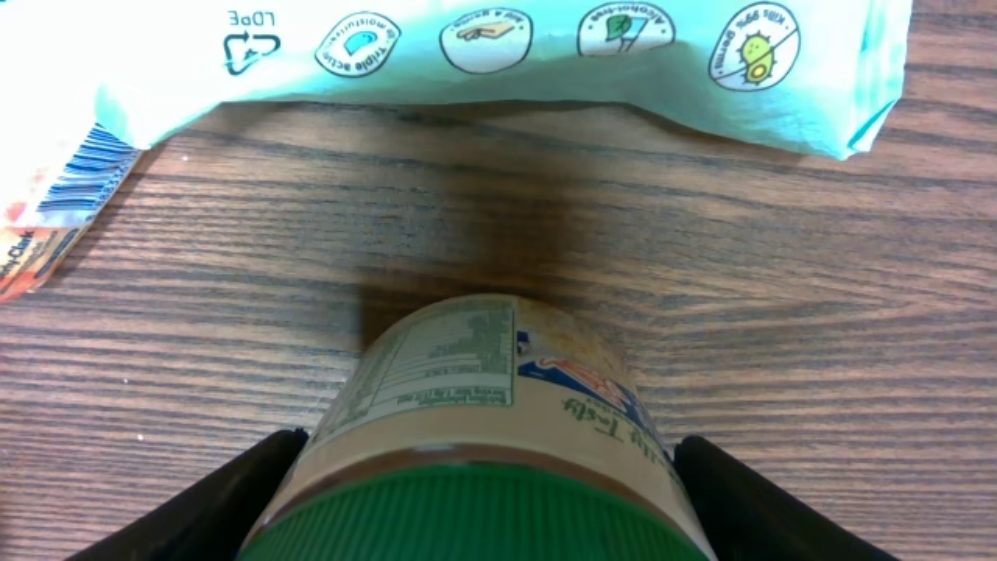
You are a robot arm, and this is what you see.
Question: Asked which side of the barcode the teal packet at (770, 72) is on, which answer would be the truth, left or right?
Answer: right

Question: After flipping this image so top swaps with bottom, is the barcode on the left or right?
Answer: left

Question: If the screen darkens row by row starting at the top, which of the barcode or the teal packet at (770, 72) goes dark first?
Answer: the teal packet

